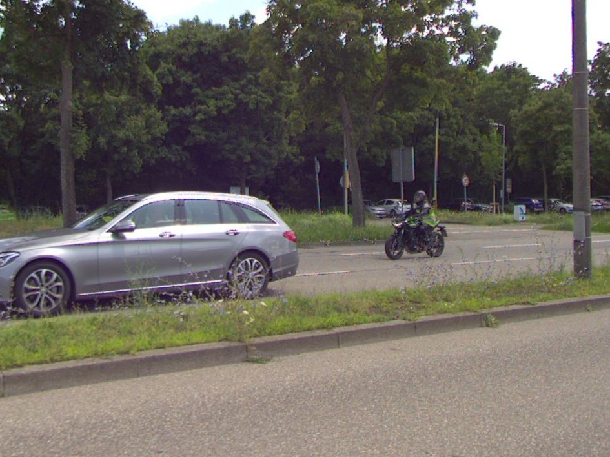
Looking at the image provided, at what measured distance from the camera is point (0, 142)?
35.5 metres

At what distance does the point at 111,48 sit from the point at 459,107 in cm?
4393

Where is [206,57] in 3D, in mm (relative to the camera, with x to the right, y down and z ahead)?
(-6807, -11320, 42732)

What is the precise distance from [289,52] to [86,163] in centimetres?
1918

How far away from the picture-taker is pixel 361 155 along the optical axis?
51.5m

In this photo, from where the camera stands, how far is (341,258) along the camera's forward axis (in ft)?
32.4

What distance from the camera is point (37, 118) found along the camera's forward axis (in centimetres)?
3761

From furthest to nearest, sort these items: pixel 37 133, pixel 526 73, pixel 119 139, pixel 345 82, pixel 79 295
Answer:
pixel 526 73
pixel 37 133
pixel 119 139
pixel 345 82
pixel 79 295

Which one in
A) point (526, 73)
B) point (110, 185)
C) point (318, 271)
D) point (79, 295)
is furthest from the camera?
point (526, 73)

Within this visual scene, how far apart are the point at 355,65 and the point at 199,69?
20.9 meters

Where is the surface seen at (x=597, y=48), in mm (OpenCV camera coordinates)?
(22354, -13510, 51957)

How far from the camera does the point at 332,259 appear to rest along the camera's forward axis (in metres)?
9.77

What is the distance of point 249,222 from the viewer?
896 centimetres

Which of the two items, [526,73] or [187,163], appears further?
[526,73]

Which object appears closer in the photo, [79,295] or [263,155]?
[79,295]

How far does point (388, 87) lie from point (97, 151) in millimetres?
20194

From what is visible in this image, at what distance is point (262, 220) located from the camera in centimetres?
1020

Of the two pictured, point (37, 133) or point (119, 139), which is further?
point (37, 133)

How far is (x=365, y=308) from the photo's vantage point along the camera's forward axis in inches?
272

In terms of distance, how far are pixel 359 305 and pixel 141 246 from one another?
283 cm

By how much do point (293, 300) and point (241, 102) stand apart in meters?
41.4

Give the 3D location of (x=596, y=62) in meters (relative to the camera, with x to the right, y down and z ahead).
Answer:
(22.81, -12.76, 53.26)

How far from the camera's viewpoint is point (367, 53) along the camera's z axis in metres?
22.2
